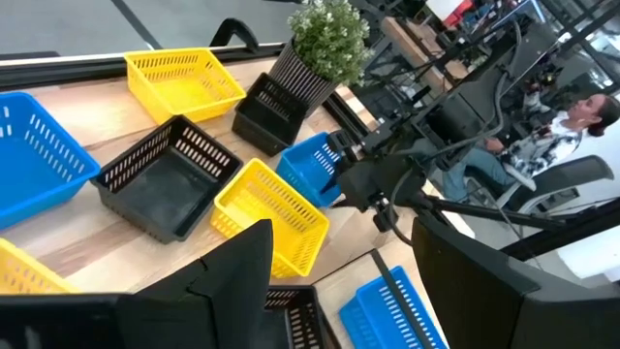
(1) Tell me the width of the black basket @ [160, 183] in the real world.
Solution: 121 mm
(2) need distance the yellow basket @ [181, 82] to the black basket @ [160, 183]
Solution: 210 mm
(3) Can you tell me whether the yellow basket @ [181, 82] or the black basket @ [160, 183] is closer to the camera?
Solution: the black basket
